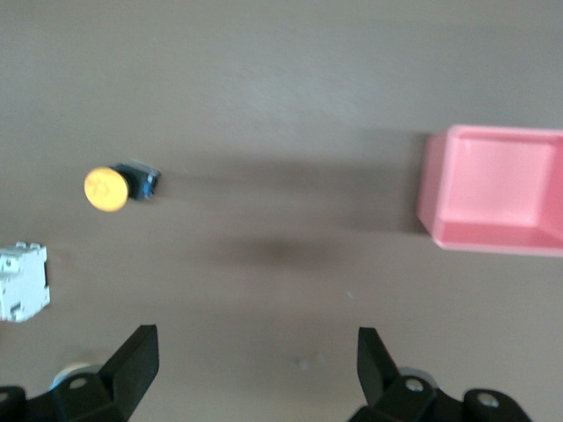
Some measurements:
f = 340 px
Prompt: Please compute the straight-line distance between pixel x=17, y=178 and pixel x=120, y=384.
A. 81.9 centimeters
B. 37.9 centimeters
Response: B.

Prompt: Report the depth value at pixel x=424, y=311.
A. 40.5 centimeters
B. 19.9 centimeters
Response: A.

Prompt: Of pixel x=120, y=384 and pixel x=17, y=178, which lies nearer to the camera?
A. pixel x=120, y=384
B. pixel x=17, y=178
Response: A.

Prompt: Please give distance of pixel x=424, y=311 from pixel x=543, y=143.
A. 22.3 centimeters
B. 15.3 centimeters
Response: A.

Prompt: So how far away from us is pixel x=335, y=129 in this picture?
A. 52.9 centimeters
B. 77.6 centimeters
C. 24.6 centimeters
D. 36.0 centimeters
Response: D.

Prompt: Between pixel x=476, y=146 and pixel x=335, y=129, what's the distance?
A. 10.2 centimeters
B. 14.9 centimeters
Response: B.

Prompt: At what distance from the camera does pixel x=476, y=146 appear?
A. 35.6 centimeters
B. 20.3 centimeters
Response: A.

